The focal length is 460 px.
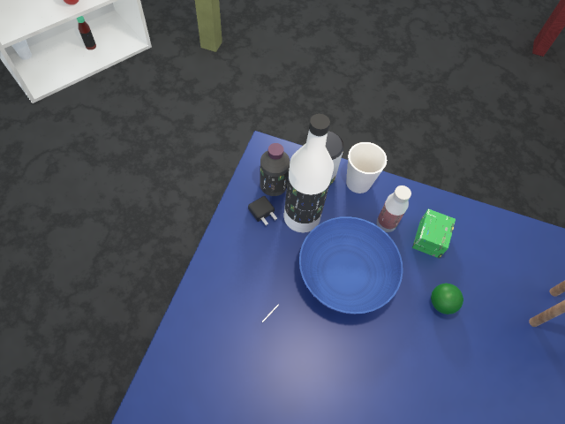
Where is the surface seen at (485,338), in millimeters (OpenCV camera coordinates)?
(376, 234, 858)

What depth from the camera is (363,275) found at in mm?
902

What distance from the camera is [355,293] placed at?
882 mm

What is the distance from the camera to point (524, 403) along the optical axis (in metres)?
0.807

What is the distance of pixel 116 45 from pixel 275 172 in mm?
1603

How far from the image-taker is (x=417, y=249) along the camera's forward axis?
3.073 feet

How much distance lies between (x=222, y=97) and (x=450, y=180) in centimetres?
103.4

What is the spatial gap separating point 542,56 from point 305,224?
1.994 metres

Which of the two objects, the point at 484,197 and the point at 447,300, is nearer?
the point at 447,300

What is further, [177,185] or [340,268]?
[177,185]

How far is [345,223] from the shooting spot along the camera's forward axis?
0.914 m

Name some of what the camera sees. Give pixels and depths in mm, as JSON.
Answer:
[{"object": "bottle", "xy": [309, 178], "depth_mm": 776}, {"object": "plug", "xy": [261, 209], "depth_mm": 941}, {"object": "ball", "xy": [447, 299], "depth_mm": 835}, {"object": "box", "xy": [433, 233], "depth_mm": 902}]

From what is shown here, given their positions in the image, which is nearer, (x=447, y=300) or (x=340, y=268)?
(x=447, y=300)

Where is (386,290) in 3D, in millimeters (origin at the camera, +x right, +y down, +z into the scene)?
(194, 146, 867)

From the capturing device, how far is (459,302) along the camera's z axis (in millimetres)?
837

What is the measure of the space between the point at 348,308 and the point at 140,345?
0.920m

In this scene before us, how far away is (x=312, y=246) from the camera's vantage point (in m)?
0.903

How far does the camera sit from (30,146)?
6.117 feet
